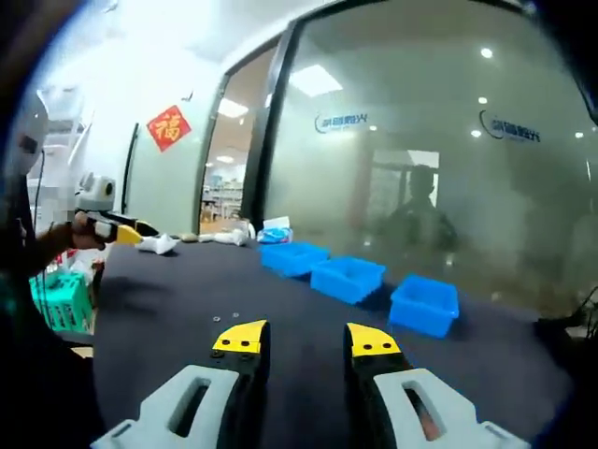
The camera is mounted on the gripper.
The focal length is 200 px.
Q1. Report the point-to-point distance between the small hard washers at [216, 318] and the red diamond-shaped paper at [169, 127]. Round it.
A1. 180 centimetres.

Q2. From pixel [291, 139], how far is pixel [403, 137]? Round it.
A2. 52 centimetres.

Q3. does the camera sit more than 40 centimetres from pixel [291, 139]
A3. Yes.

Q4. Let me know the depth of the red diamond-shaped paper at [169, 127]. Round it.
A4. 124 centimetres.

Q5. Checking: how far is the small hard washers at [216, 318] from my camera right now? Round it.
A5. 24 centimetres.

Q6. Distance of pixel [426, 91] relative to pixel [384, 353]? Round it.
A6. 76 centimetres.

